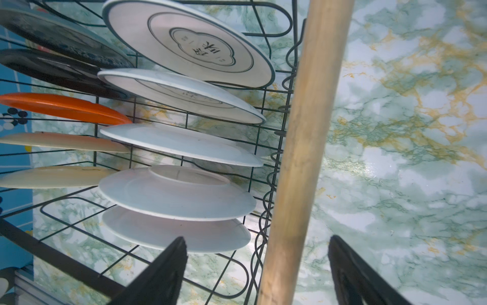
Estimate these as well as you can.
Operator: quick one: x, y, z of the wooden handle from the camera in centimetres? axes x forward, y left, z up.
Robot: (6.8, -2.9, 5.1)
